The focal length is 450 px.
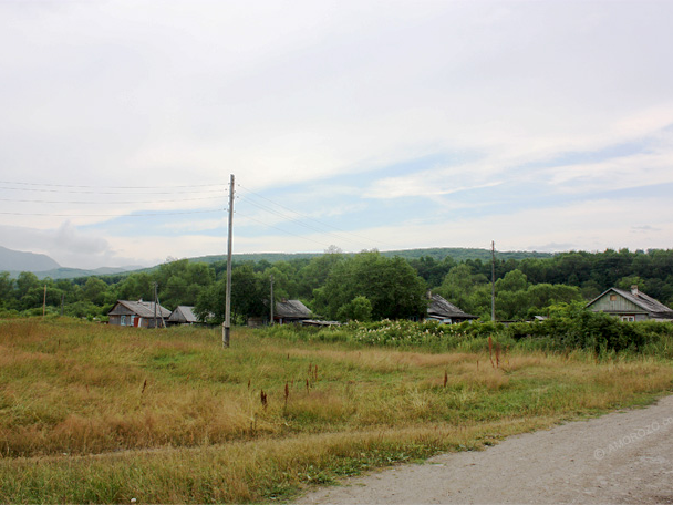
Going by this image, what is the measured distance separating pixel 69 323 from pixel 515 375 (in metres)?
24.6

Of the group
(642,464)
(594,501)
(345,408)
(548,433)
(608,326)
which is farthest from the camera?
(608,326)

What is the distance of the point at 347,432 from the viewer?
804 cm

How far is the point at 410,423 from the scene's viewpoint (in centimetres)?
879

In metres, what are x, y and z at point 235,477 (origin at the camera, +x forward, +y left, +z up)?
(5.22, 1.19, -2.64)

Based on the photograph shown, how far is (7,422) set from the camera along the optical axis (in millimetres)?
7787

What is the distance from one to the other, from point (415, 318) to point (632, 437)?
186ft

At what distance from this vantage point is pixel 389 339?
2611cm

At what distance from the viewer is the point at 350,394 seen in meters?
11.2

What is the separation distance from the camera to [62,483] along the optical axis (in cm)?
527

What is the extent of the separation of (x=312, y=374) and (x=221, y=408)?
5.79 metres

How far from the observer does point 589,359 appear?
16934 millimetres

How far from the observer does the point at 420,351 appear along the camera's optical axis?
22.3 meters

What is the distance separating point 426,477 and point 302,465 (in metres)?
1.60

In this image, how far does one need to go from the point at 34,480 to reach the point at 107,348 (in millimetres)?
11879

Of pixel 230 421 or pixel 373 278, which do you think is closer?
pixel 230 421

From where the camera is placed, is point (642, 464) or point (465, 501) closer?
point (465, 501)

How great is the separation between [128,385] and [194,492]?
732cm

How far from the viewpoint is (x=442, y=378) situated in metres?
13.1

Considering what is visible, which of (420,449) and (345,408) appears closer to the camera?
(420,449)

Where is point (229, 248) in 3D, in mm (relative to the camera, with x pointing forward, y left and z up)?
(24401, 5845, 186)

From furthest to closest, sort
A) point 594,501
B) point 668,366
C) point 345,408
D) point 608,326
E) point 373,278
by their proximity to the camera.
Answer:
point 373,278 → point 608,326 → point 668,366 → point 345,408 → point 594,501

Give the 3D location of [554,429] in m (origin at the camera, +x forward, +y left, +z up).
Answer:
(8.22, -3.90, -3.18)
